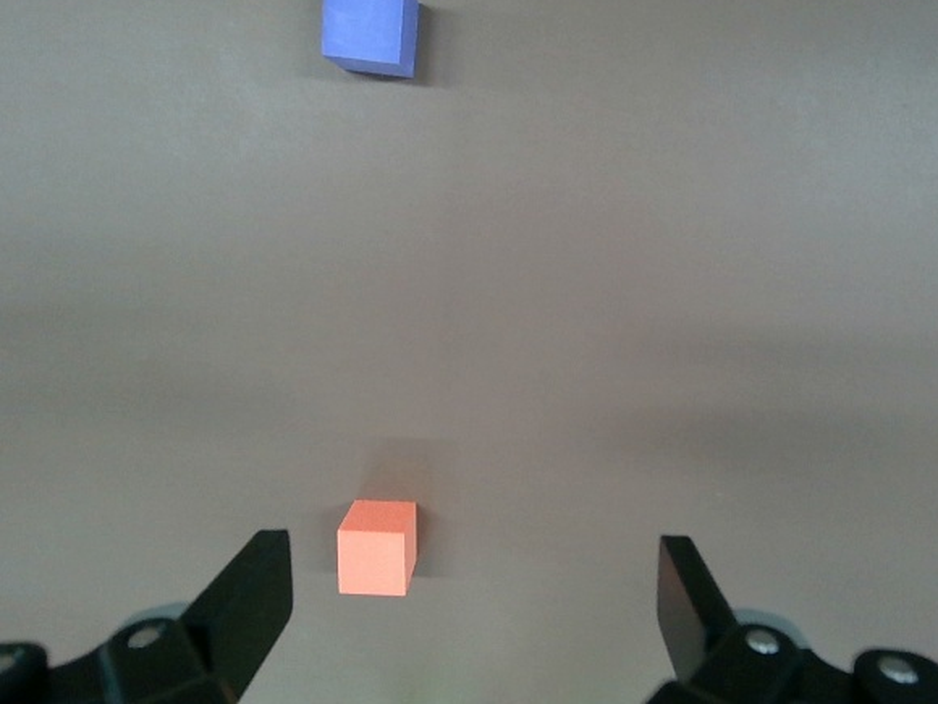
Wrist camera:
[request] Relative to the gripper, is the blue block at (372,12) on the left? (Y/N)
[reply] Y.
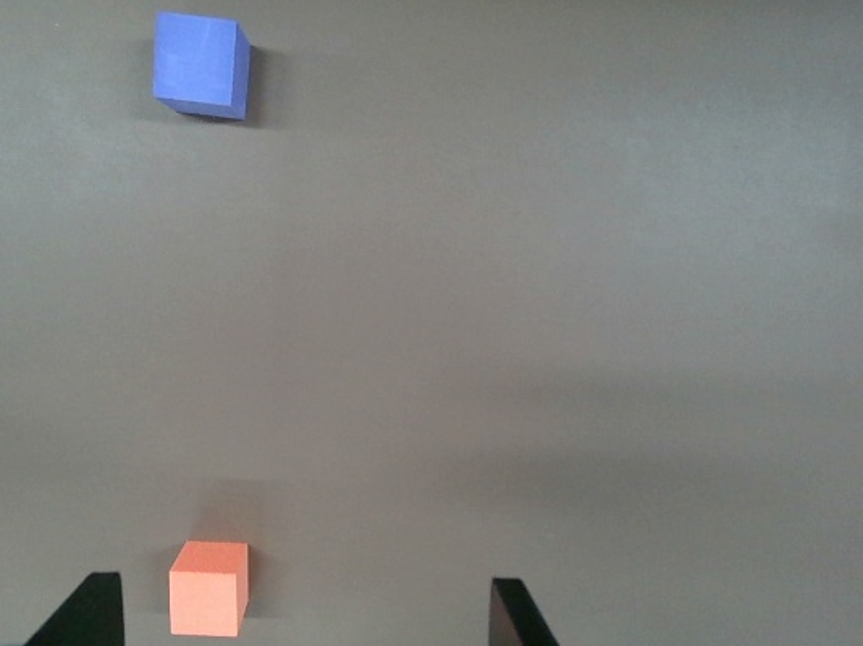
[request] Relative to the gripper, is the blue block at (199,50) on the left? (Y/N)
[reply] Y.
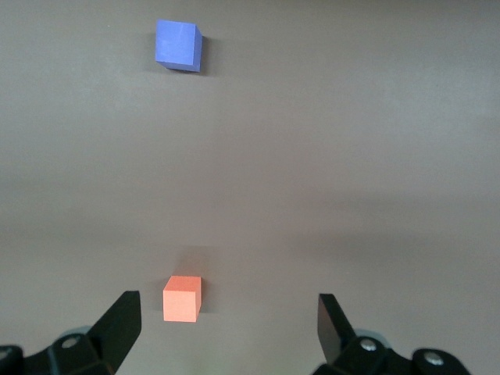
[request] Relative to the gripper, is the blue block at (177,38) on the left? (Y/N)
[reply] Y.
